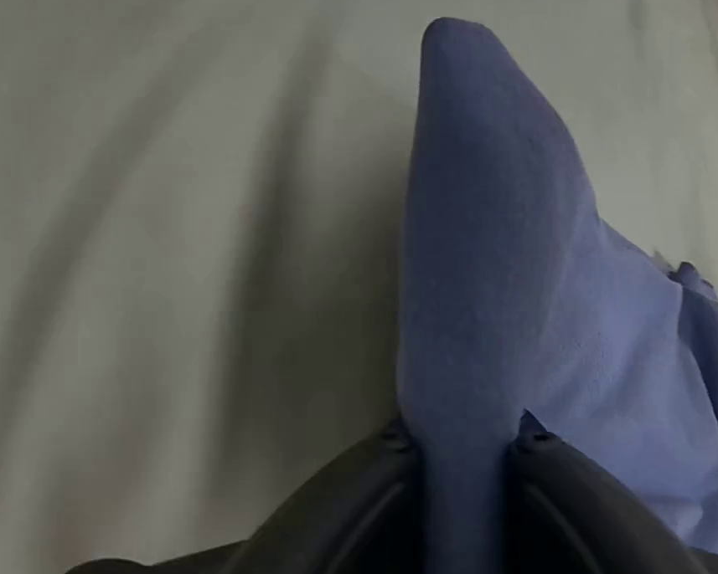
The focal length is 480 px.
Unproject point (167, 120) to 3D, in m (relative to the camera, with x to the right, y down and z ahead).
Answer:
(-0.054, -0.043, 0.120)

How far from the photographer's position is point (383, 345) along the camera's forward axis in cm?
14.8

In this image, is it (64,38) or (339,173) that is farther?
(339,173)

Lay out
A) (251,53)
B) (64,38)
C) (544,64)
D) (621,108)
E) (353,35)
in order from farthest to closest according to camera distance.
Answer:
(621,108), (544,64), (353,35), (251,53), (64,38)

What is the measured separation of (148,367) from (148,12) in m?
0.10

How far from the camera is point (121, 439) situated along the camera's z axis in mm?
106

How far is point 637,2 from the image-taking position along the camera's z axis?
0.32 metres

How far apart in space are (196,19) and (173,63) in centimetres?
1.7

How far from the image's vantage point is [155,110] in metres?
0.12

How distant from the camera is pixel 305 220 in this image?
0.457 ft

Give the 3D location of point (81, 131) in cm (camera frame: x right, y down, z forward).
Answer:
(-7.3, -3.6, 10.7)

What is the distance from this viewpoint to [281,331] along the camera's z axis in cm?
13.2

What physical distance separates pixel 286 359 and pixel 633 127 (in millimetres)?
273

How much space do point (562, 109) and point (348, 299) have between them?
16.5cm

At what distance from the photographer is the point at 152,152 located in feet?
0.39

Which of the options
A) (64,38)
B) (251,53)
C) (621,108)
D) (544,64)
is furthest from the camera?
(621,108)

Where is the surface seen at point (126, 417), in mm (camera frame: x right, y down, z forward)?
(-57, 33, 108)

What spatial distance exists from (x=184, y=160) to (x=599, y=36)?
28.7 cm

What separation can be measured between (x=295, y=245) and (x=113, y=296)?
5.3 cm

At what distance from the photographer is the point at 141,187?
0.12m

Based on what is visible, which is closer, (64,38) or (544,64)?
(64,38)

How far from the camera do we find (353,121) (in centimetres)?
15.3

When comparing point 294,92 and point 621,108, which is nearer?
point 294,92
